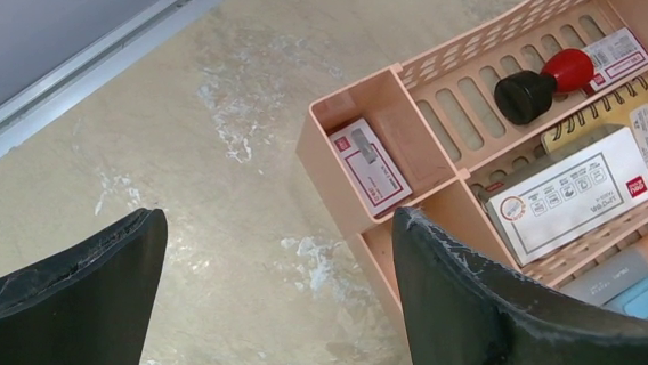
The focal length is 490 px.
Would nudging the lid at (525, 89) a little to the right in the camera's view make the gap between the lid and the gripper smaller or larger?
Larger.
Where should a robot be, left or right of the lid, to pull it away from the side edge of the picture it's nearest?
Left.
